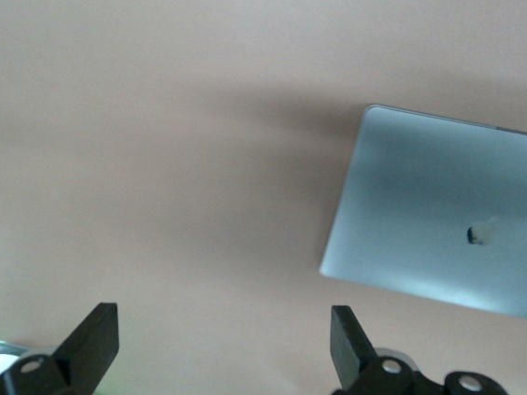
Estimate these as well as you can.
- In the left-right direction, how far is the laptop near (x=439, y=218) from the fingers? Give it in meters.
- Measured sideways from the fingers, the position of the laptop near (x=439, y=218) is 0.216 m right.
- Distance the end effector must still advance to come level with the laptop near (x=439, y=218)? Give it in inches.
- For the fingertips to be even with the laptop near (x=439, y=218), the arm must advance 8.8 in.
